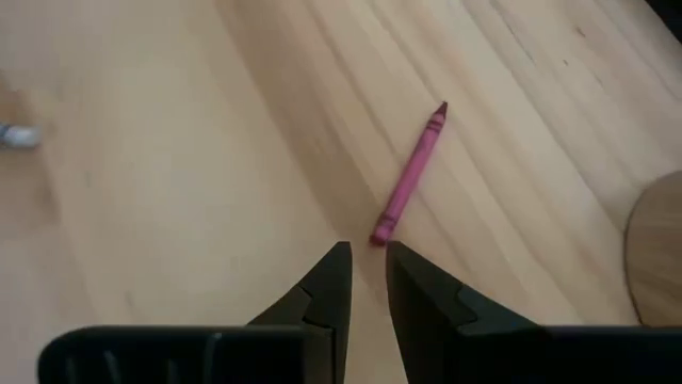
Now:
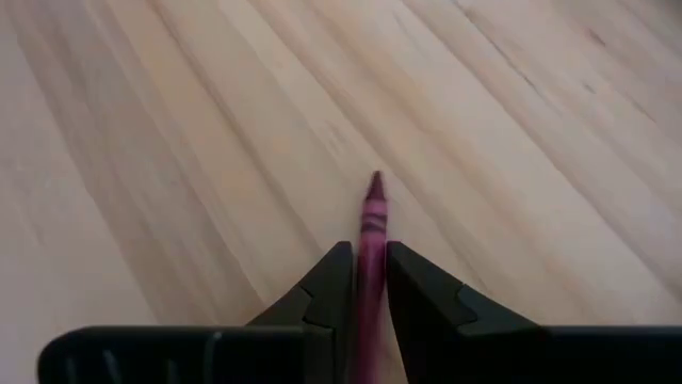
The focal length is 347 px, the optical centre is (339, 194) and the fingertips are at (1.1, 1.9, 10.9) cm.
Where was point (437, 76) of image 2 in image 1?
[470, 45]
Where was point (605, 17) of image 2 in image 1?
[589, 16]
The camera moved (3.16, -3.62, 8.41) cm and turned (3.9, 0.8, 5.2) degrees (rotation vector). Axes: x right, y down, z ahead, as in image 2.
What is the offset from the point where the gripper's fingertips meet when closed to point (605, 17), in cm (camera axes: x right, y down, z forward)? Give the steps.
Same point in image 1: (589, 16)
Lens distortion: small
With the camera's turn undone = (589, 16) rotated by (-3.9, -0.8, -5.2) degrees = (558, 26)
Disparity in x = 558 - 605 = -47 px
Pixels from centre = 558 - 339 = 219 px
Depth = (focal length * move right - pixels from centre * move ahead) / disparity = (347 * 3.16 - 219 * 8.41) / (-47) = (1096.52 - 1841.79) / (-47) = -745.27 / (-47) = 15.9 cm
Right of the camera: about 12.4 cm
Down from the camera: about -8.2 cm
From the fingertips = (right, down, depth) - fingertips = (12.4, -8.2, 15.9) - (1.1, 1.9, 10.9) = (11.3, -10.1, 5.0) cm
Between the fingers? no
